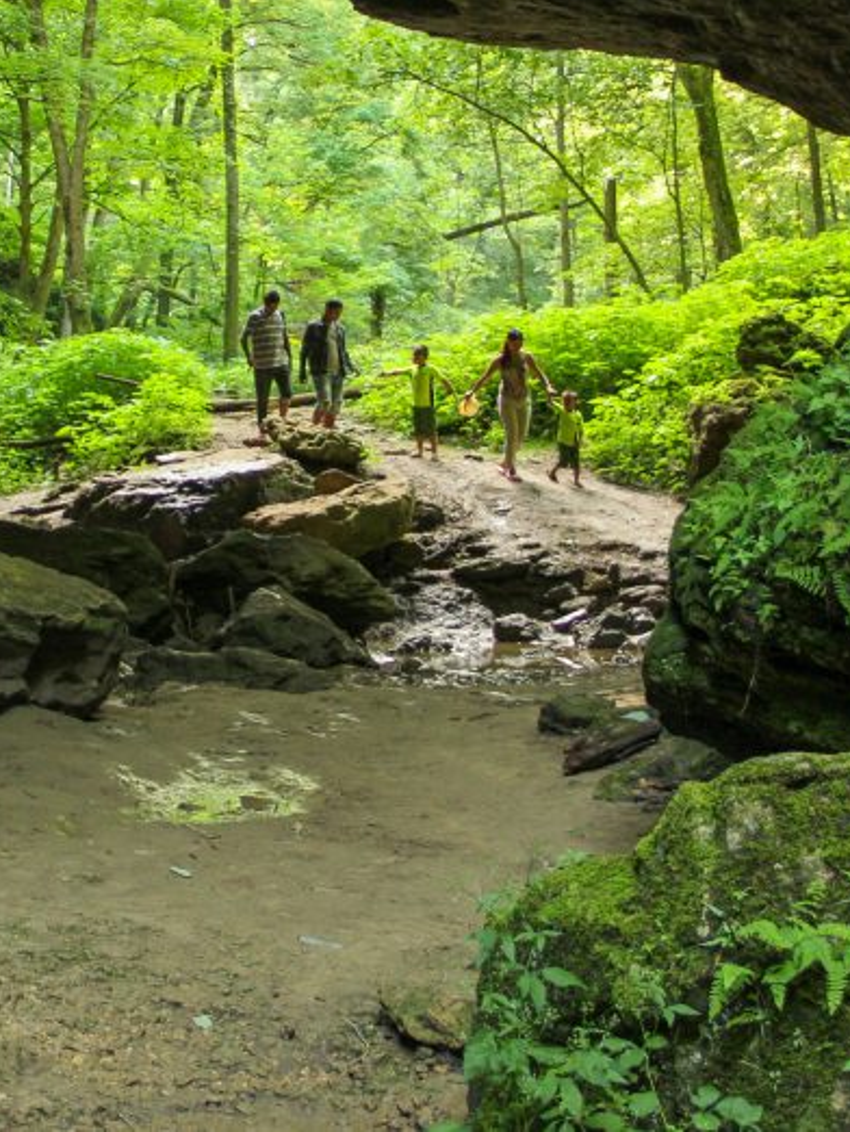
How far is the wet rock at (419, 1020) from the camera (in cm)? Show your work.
Edge pixels: (378, 1006), (470, 1025)
True size: about 33.5 cm
Size in pixels = sqrt((470 - 378)^2 + (1025 - 1006)^2) = 94 px
Focal length: about 1450 px
Distance = focal length * true size / size in pixels = 1450 * 33.5 / 94 = 516.8 cm
